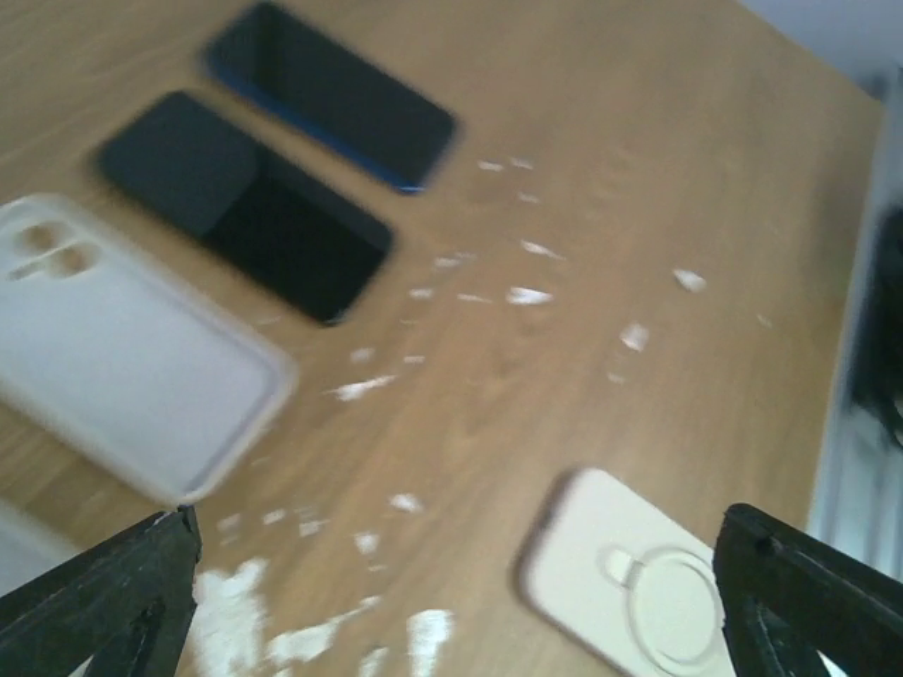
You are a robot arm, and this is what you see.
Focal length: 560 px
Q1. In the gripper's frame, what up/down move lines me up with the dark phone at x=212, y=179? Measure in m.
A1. up 0.03m

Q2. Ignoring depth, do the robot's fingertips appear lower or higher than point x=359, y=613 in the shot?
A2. higher

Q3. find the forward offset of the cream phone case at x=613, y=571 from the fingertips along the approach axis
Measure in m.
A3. 0.12m

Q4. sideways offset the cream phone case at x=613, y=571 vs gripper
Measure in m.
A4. right 0.08m

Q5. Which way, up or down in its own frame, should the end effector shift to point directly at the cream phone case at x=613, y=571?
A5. down

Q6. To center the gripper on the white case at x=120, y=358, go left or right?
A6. left

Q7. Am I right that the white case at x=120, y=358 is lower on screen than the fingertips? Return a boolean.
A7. false

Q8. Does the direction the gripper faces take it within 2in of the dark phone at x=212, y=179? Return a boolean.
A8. false

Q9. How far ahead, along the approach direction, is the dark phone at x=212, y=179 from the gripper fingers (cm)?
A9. 22cm

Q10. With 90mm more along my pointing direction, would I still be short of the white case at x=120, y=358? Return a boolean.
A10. true

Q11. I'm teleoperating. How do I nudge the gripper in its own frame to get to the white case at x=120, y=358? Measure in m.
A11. left 0.15m / down 0.04m / forward 0.14m

